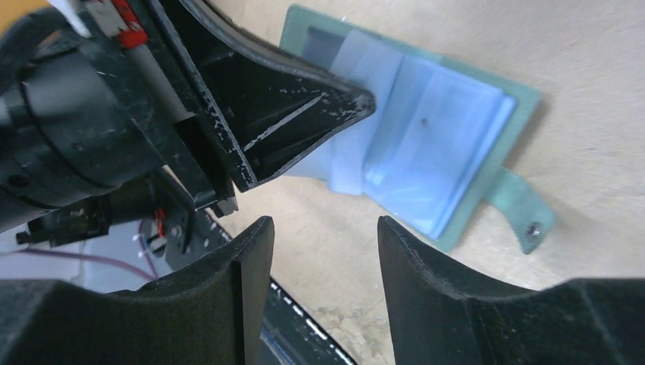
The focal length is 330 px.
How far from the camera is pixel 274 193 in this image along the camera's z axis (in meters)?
0.309

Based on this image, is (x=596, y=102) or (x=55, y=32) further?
(x=596, y=102)

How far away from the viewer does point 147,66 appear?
0.106 metres

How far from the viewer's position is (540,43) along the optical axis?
6.39 inches

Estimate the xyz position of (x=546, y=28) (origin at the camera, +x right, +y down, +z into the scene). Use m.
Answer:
(0.107, -0.078, 0.160)

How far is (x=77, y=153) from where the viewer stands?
0.405ft

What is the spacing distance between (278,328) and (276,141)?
23.8 centimetres

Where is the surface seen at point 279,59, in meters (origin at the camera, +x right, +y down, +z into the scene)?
(-0.021, -0.055, 0.142)

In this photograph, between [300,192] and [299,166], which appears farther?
[300,192]

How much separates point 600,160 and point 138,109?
19.8cm

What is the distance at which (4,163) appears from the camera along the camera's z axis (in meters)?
0.118

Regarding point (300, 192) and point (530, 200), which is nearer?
point (530, 200)

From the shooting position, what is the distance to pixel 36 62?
119 mm

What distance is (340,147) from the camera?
0.698ft

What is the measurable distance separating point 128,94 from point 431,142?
154 mm

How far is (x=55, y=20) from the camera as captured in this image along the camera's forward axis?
0.100 meters

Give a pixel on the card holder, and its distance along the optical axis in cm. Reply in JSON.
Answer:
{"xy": [449, 129], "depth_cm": 18.8}

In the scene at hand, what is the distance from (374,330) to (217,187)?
0.184 m
